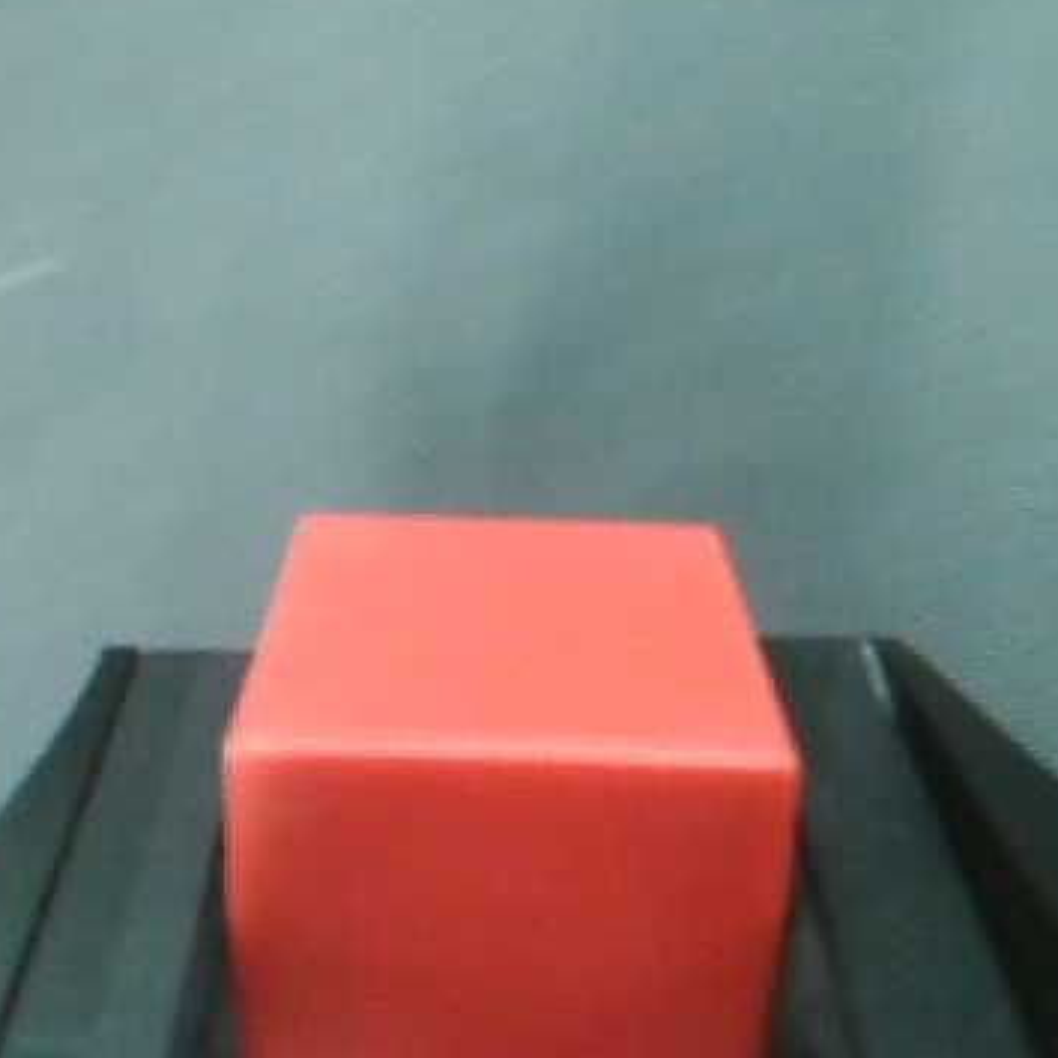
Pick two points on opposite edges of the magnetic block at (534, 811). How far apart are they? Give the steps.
Physical size ≈ 3.4 cm
Edge pixels: (225, 811), (796, 811)
Size in pixels = 796 − 225 = 571 px
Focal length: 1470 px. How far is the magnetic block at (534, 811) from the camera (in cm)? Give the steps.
Distance from the camera = focal length × physical size / size in pixels = 1470 × 3.4 / 571 = 8.8 cm
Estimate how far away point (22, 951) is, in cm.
8.0
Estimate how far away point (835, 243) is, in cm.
25.6
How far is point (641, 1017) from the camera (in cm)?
9.0
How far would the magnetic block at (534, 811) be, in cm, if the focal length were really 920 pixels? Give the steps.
Distance from the camera = focal length × physical size / size in pixels = 920 × 3.4 / 571 = 5.5 cm
